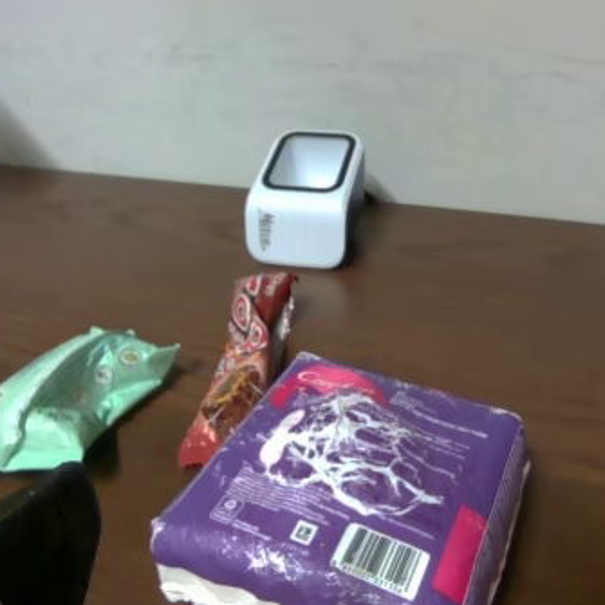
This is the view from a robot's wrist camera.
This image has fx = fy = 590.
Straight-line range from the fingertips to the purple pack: 5 in.
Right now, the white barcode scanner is 15 in from the gripper tips.
